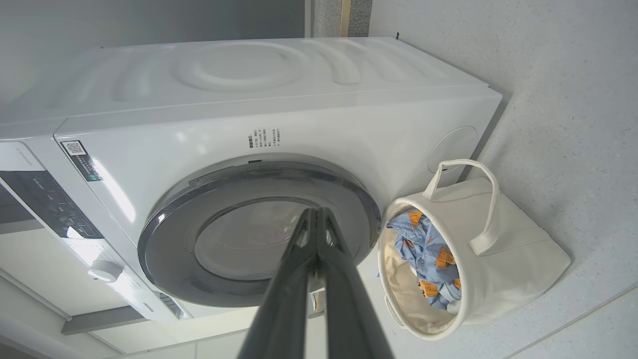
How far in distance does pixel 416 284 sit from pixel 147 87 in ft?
2.244

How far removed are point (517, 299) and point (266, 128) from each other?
473 millimetres

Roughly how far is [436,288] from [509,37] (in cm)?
50.8

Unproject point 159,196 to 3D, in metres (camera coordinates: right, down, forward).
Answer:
(-0.257, 0.027, 0.398)

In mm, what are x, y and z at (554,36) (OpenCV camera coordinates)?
(380, -230, 369)

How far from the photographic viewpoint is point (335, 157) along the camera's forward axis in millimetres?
432

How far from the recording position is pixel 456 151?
48.8cm

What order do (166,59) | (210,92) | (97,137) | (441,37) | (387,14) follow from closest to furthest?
(97,137) → (210,92) → (166,59) → (441,37) → (387,14)

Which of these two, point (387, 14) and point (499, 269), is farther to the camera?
point (387, 14)

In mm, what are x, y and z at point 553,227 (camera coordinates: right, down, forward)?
(402, 82, 403)

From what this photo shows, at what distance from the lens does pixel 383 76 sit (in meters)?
0.468

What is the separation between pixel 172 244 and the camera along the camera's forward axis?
1.484ft

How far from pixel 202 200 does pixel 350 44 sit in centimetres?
51.4

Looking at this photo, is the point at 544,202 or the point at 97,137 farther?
the point at 544,202

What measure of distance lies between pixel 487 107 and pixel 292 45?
1.460ft

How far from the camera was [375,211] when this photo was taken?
0.492 metres

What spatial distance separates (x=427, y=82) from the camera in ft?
1.509

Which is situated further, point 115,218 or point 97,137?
point 115,218

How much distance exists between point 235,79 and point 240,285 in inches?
19.57

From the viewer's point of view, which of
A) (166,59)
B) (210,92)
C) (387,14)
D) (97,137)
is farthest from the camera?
(387,14)

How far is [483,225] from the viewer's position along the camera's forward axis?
0.398 metres

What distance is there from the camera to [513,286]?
0.360 meters

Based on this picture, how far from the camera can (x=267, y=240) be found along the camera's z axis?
576 mm
